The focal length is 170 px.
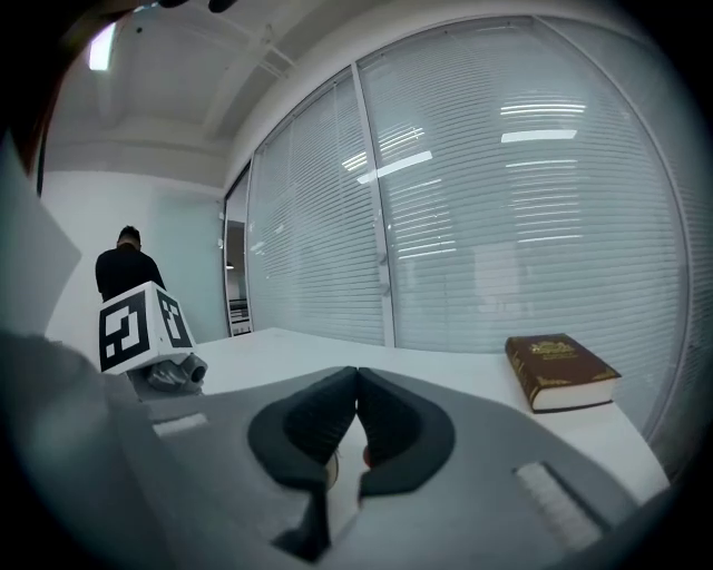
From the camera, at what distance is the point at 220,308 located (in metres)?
1.71

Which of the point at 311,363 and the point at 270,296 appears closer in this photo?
the point at 311,363

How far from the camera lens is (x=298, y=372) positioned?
40.4cm

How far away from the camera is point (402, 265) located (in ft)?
1.64

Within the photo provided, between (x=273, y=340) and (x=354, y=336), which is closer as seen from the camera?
(x=354, y=336)

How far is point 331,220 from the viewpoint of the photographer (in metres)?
0.67

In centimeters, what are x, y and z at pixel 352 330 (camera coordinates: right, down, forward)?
(-1.2, 18.0, 61.7)

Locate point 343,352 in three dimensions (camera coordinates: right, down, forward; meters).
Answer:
(-0.039, 0.226, 0.516)

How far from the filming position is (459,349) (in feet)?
1.34

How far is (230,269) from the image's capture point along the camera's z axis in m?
1.83

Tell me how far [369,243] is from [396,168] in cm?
27.4

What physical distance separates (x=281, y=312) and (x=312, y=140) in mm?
987

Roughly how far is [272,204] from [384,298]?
3.127 ft

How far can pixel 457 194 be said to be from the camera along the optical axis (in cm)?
40.0

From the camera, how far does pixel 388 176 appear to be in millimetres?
514

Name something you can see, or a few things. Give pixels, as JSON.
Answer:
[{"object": "book", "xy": [557, 371]}]

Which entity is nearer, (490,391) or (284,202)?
(490,391)

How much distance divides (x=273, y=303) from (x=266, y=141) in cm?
136.2
